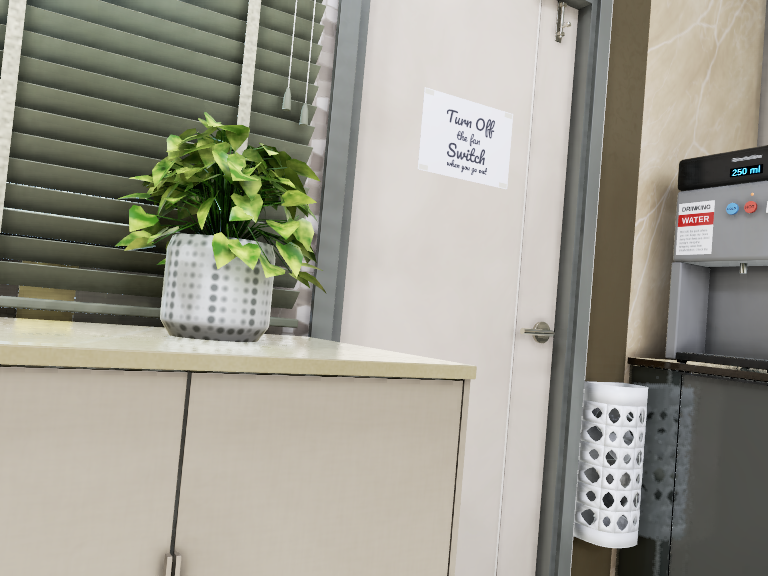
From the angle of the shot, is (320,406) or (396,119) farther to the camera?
(396,119)

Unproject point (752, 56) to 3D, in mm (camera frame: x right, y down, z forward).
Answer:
(1299, -816, 2353)

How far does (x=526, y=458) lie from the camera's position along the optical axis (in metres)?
1.877

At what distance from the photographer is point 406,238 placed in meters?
1.661

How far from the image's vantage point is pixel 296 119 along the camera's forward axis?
1398mm

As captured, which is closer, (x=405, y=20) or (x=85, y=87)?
(x=85, y=87)

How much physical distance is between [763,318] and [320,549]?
60.14 inches

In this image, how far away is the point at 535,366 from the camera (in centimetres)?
189.1

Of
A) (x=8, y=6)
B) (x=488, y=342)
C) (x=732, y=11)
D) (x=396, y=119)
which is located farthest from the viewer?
(x=732, y=11)

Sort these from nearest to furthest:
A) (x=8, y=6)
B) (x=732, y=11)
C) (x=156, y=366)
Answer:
(x=156, y=366), (x=8, y=6), (x=732, y=11)

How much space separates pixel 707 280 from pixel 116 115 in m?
1.671

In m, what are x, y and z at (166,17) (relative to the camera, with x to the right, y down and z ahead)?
(-0.410, -0.510, 1.258)

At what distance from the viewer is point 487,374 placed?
1800 millimetres

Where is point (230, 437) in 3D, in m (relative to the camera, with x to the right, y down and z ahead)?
(-0.182, 0.177, 0.792)

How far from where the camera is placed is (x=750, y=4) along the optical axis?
2343 millimetres

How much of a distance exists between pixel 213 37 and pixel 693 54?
163.4 centimetres

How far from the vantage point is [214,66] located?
1293mm

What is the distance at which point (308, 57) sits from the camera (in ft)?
4.613

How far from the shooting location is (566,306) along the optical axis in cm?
190.3

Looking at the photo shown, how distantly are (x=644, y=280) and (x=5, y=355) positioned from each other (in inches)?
72.23

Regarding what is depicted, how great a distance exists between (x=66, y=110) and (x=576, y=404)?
1465 mm

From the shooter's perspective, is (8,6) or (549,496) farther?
(549,496)

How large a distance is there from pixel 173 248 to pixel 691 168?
5.020 feet
